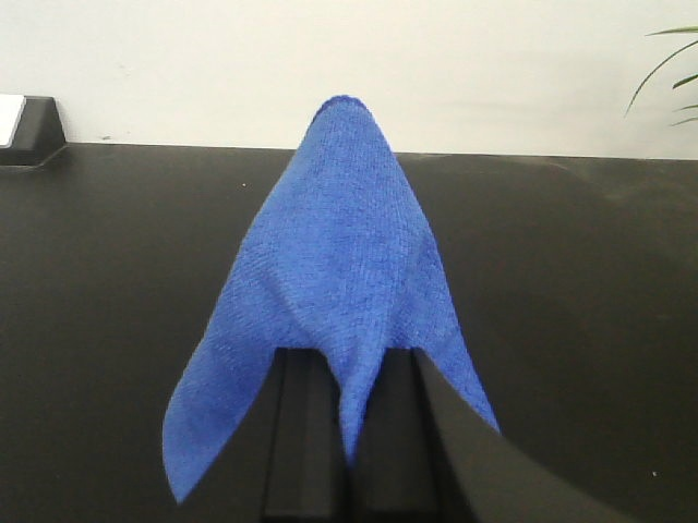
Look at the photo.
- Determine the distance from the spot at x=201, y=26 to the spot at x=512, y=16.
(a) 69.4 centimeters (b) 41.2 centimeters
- (b)
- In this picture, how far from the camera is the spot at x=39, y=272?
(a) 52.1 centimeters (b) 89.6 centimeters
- (a)
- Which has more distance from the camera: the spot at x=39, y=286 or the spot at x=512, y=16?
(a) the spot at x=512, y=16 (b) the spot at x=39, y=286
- (a)
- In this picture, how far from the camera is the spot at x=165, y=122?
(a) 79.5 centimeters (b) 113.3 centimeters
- (a)
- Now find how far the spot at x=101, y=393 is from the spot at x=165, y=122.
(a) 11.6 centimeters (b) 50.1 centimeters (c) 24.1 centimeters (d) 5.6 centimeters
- (b)
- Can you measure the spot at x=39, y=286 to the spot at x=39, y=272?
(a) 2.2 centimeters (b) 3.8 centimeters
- (a)
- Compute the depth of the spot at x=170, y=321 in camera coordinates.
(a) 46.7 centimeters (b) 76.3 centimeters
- (a)
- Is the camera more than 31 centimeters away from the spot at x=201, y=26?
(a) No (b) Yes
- (b)
